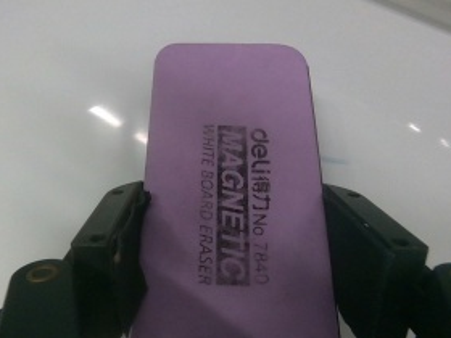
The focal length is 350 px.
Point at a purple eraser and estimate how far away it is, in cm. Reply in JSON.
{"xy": [235, 327], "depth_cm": 7.8}
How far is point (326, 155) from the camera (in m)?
0.13
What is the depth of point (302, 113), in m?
0.09
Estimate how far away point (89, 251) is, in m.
0.07
